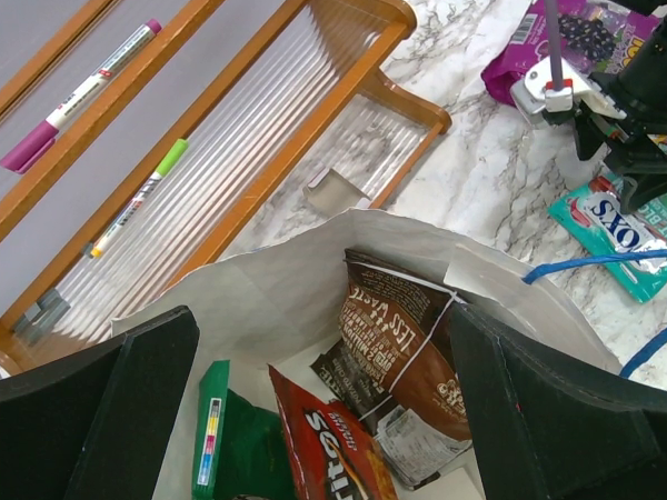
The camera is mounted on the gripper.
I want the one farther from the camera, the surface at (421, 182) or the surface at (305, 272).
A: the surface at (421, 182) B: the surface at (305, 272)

A

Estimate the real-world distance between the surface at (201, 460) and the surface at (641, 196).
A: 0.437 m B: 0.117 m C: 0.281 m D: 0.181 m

A

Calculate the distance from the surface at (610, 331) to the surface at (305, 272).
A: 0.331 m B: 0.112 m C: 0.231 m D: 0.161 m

A

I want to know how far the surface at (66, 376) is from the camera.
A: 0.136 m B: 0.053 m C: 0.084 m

C

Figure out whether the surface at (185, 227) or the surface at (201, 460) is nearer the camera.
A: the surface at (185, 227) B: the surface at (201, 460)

B

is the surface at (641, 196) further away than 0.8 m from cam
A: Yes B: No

B

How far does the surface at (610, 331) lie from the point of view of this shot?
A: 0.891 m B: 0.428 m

B

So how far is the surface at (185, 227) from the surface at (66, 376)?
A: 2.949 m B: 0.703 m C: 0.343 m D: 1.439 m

C

